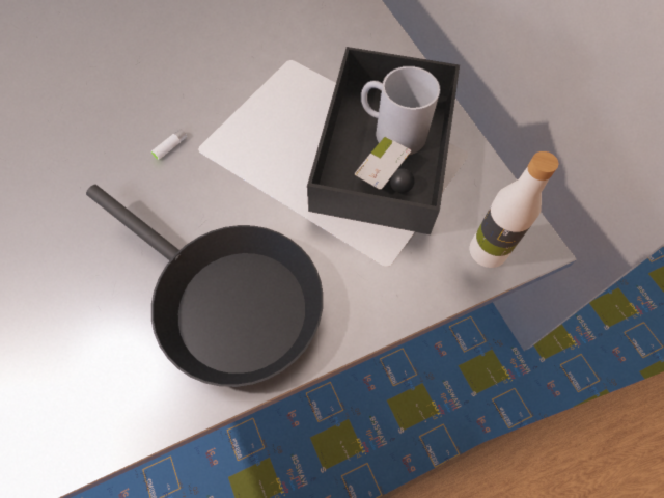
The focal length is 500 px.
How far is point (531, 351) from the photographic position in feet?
5.51

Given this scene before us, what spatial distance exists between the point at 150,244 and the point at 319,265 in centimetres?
25.1

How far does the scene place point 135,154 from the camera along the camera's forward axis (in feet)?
2.86

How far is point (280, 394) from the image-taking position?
2.271ft

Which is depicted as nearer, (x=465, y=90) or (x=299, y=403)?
(x=465, y=90)

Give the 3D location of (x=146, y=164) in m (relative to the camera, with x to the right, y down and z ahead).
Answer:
(-0.316, -0.144, 0.863)

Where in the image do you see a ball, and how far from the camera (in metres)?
(402, 181), 0.804 metres

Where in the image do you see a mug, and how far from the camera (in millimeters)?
(409, 94), 860 millimeters

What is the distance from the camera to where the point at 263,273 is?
0.77 m

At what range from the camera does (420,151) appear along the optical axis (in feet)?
2.87

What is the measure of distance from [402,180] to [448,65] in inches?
9.22

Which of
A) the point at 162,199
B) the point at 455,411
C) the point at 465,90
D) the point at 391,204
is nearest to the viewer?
the point at 391,204

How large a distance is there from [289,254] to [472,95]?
0.89 m

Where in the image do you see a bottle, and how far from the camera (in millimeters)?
(513, 213), 652 millimeters

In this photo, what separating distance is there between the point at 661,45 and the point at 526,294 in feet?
2.75

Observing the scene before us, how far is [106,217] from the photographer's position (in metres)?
0.81

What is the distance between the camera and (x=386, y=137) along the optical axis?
845mm

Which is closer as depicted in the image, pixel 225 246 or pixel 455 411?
pixel 225 246

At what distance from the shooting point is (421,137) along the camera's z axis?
2.765 feet

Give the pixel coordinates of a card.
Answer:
(382, 162)

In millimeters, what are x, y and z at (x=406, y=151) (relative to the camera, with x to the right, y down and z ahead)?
(122, -159, 827)
